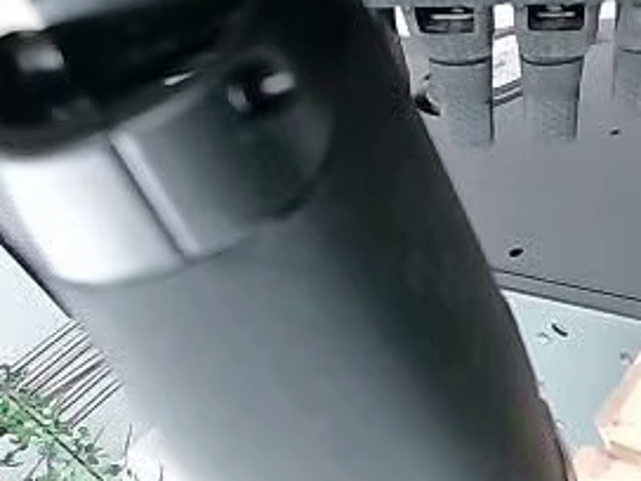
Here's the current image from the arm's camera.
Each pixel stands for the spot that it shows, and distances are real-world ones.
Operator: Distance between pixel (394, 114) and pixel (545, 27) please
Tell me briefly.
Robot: The straight-line distance between pixel (394, 114) and pixel (545, 27) is 7.5 centimeters.
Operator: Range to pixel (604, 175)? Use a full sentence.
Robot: Seen from the camera, pixel (604, 175) lies at a depth of 53.4 centimeters.
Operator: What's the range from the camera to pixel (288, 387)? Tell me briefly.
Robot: The range from the camera to pixel (288, 387) is 6.9 centimeters.
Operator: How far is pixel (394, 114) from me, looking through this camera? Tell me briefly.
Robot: The z-distance from the camera to pixel (394, 114) is 6.8 centimeters.
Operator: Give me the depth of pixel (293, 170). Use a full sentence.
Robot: Relative to the camera, pixel (293, 170) sits at a depth of 6.2 centimeters.
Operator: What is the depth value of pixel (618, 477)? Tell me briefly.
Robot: In camera coordinates, pixel (618, 477) has a depth of 36.2 centimeters.
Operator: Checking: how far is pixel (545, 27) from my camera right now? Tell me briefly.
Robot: The camera sees pixel (545, 27) at a depth of 12.7 centimeters.
